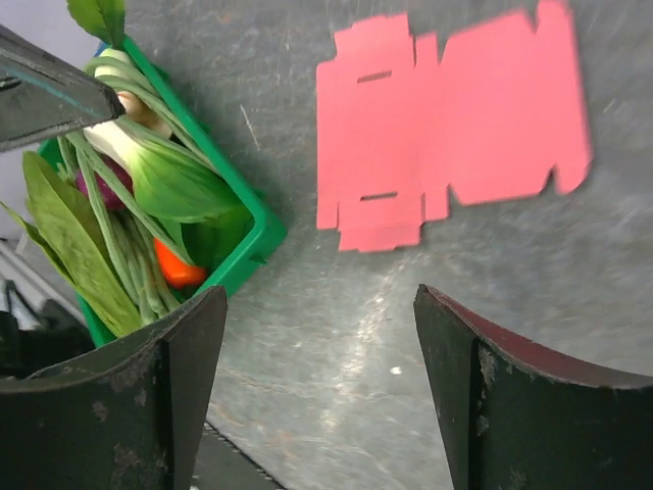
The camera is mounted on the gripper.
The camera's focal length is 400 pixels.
Taking 0.8 meters as the threshold, is pixel 32,187 beyond it from the camera?
No.
Check if pixel 633,160 is closer to camera than pixel 219,82.
Yes.
Is pixel 328,142 more remote from the camera than pixel 645,300?
Yes.
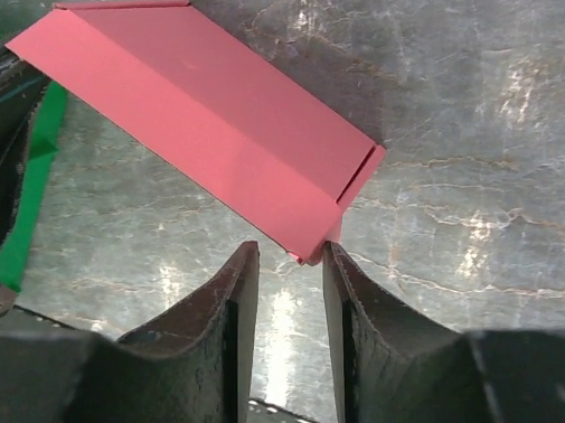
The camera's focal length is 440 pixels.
Taking 0.34 meters as the threshold, is pixel 554,66 beyond it from the camera?
No.
Check if pixel 549,307 is closer to camera than pixel 34,88.
No.
Is pixel 46,188 more remote from the camera than pixel 177,152?
Yes.
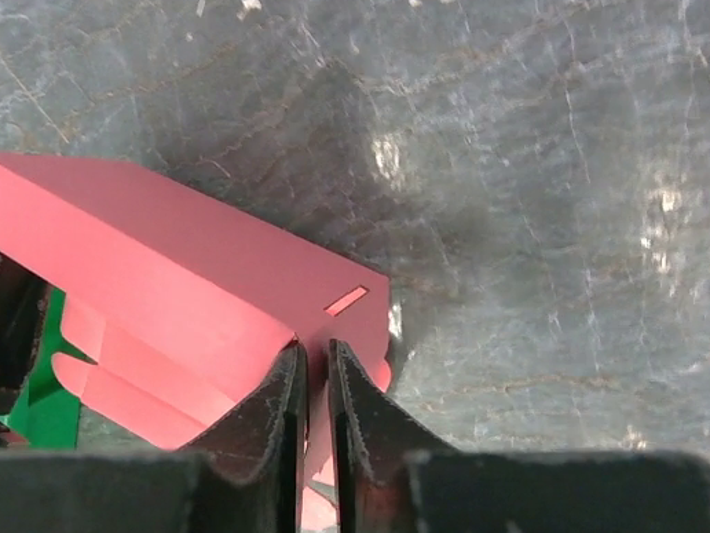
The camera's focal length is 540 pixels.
Taking 0.11 meters as the threshold, is pixel 391,440 beyond it from the camera?
No.
Check if pixel 690,185 is closer to camera than pixel 207,435.
No.
Is pixel 329,101 more remote from the camera than pixel 39,245?
Yes.
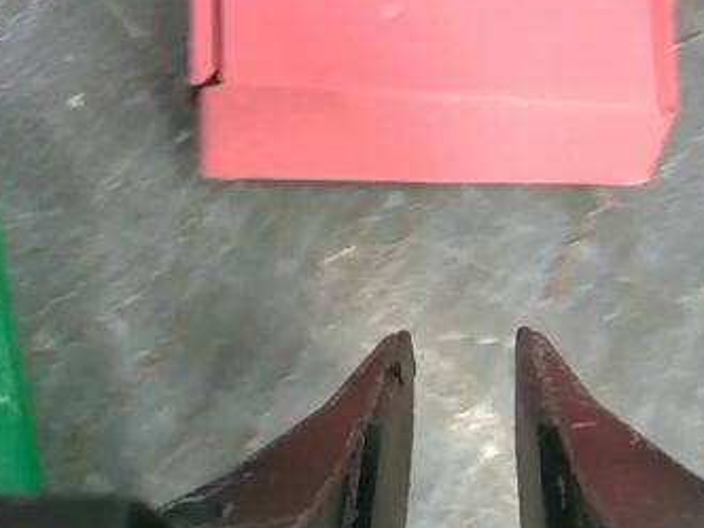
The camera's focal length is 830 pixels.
Taking 0.1 meters as the threshold, is pixel 395,240 beyond it from the camera?
Yes.
